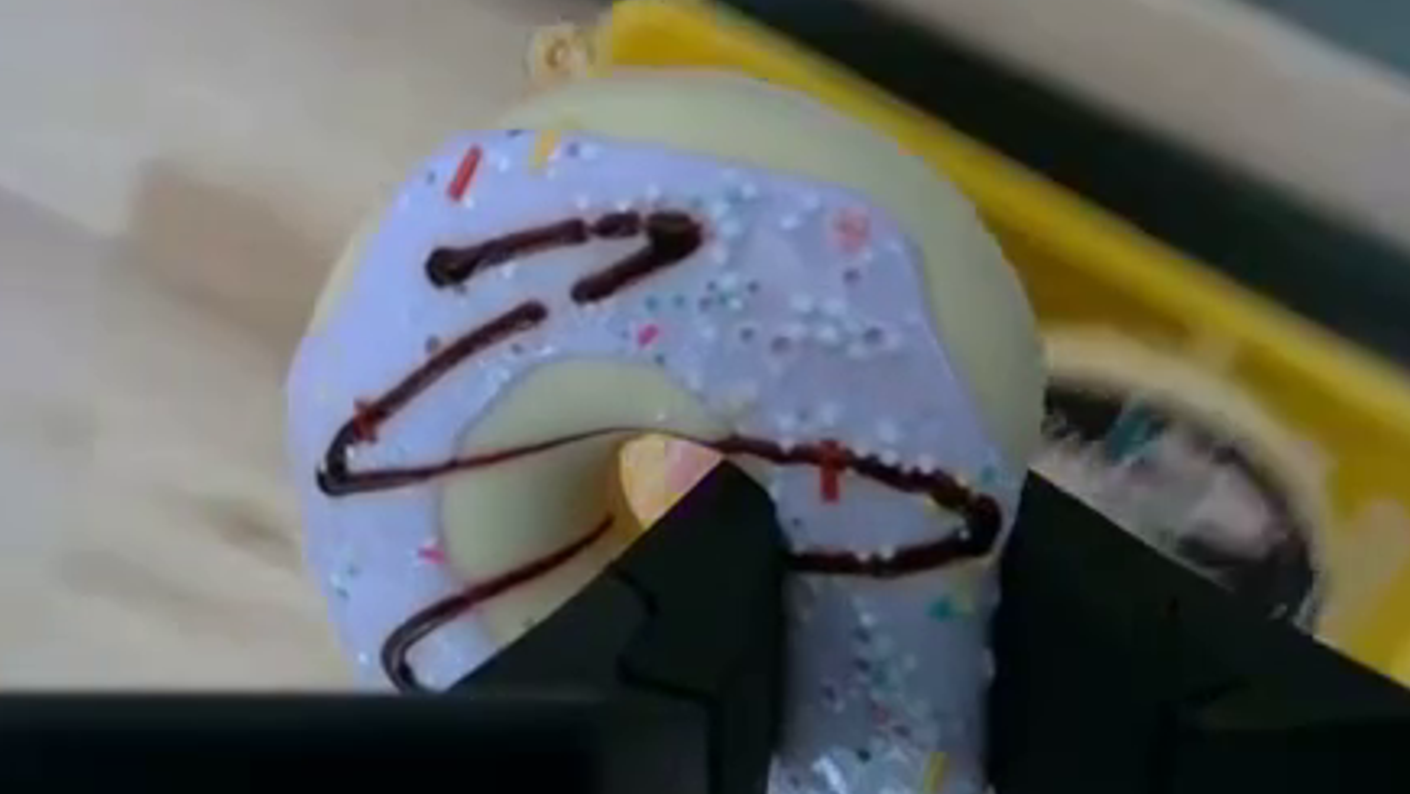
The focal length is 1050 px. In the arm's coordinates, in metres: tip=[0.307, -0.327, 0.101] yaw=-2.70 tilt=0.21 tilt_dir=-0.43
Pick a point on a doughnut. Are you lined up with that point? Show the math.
Doughnut: pixel (679, 264)
Going straight down, the gripper lands at: (870, 484)
Error right in the image ~ -0.015 m
Error up in the image ~ 0.026 m
Image right, in the arm's axes = (cos(yaw), sin(yaw)) = (cos(-2.70), sin(-2.70)) = (-0.904, -0.427)
Image up, in the arm's axes = (-sin(yaw), cos(yaw)) = (0.427, -0.904)
Move = error right * image right + error up * image up = -0.015 * (-0.904, -0.427) + 0.026 * (0.427, -0.904) = (0.025, -0.017) m
Target = tip + move = (0.307, -0.327) + (0.025, -0.017) = (0.332, -0.344) m
Length of the move = sqrt(0.025**2 + (-0.017)**2) = 0.030 m
Lined up (within 0.02 m)? 0.030 >= 0.02, so no
